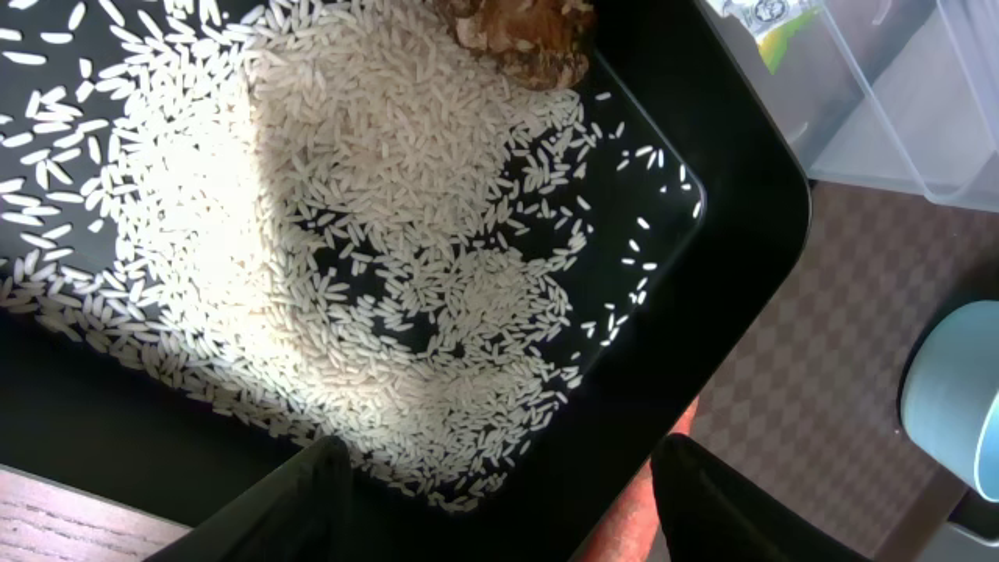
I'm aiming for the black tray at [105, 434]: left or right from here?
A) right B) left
B
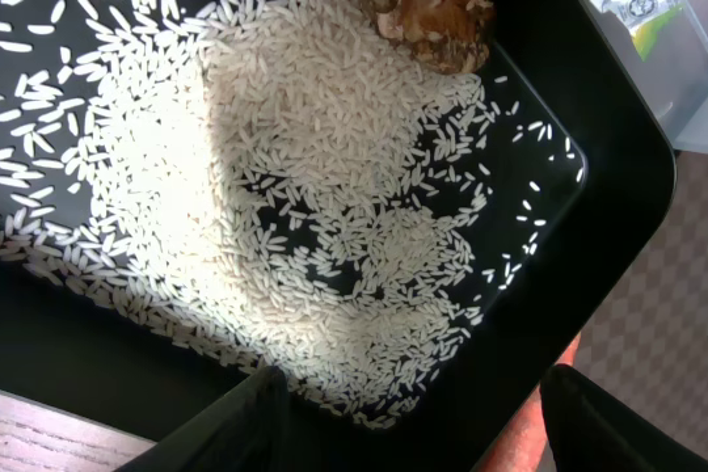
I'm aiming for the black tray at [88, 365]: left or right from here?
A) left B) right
A
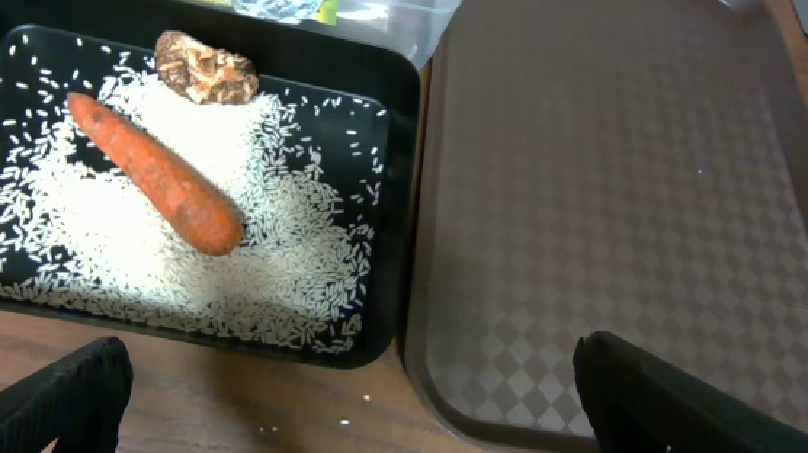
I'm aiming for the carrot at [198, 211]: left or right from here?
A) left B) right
A
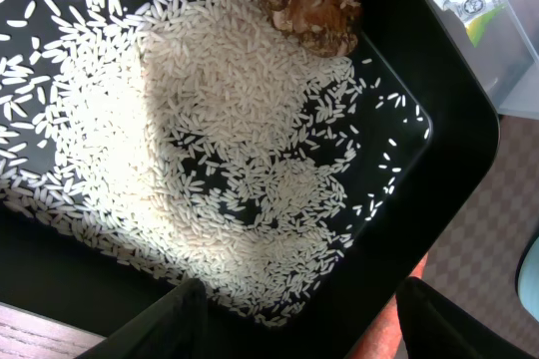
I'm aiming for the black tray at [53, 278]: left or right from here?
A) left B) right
A
